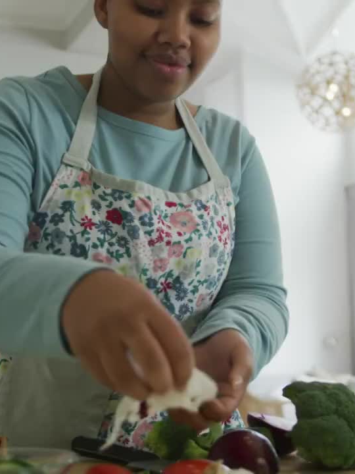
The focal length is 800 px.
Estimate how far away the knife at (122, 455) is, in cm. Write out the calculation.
Edges: (70, 443), (162, 467)
Real size across the line of sight ≈ 11.7 cm
Size in the image = sqrt((162 - 70)^2 + (467 - 443)^2) = 95 px
Distance from the camera = focal length * real size / size in the image = 800 * 11.7 / 95 = 98.5 cm
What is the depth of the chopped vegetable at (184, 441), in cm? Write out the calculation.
Edges: (148, 434), (215, 442)
Real size across the line of sight ≈ 8.4 cm
Size in the image = sqrt((215 - 148)^2 + (442 - 434)^2) = 67 px
Distance from the camera = focal length * real size / size in the image = 800 * 8.4 / 67 = 100.3 cm
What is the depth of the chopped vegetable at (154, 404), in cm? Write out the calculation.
Edges: (108, 433), (218, 387)
Real size across the line of sight ≈ 10.3 cm
Size in the image = sqrt((218 - 108)^2 + (433 - 387)^2) = 119 px
Distance from the camera = focal length * real size / size in the image = 800 * 10.3 / 119 = 69.2 cm
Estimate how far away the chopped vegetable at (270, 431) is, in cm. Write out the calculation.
Edges: (249, 414), (290, 453)
Real size across the line of sight ≈ 7.6 cm
Size in the image = sqrt((290 - 249)^2 + (453 - 414)^2) = 57 px
Distance from the camera = focal length * real size / size in the image = 800 * 7.6 / 57 = 106.7 cm
